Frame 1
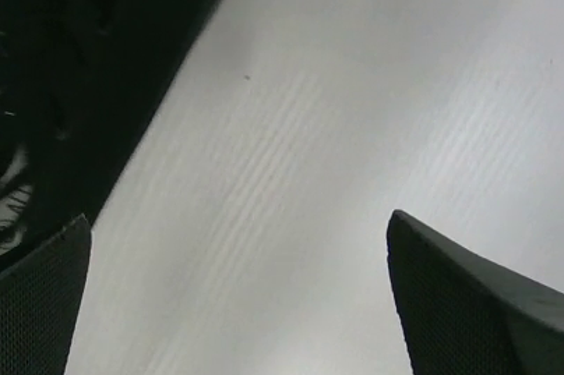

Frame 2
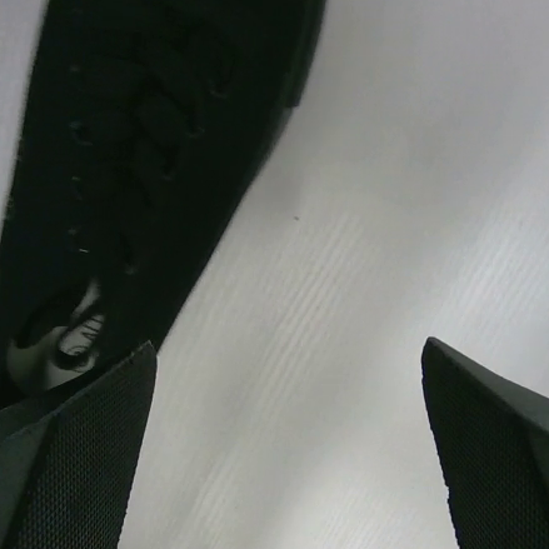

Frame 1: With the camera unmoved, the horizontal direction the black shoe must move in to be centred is right.
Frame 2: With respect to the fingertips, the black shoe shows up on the left side of the frame.
